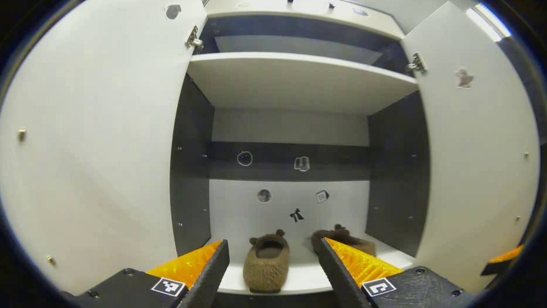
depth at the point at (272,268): 23 cm
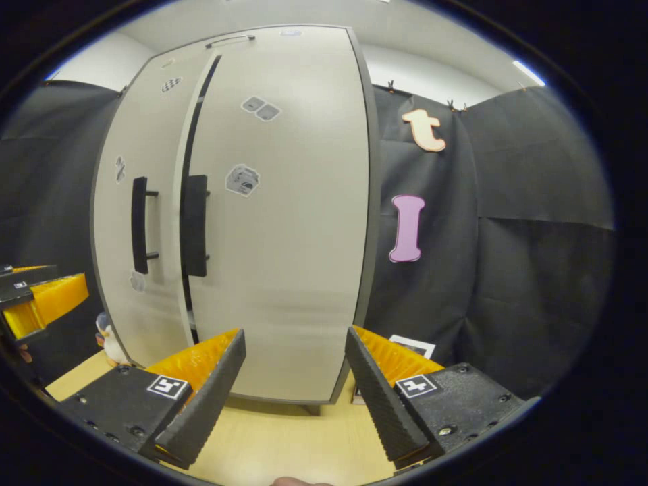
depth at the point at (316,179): 24 cm
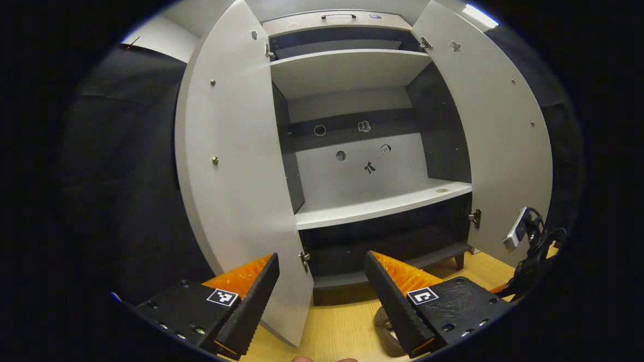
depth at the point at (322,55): 35 cm
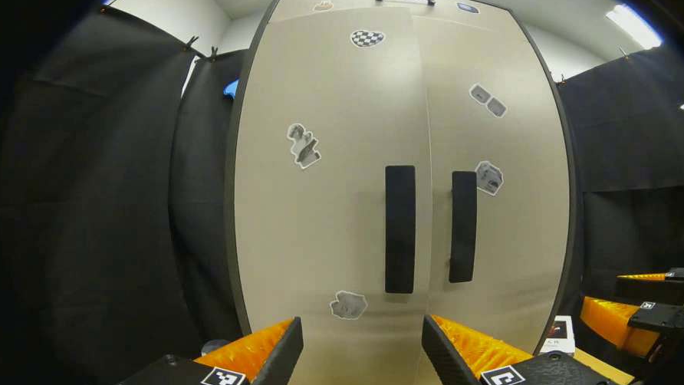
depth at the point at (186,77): 76 cm
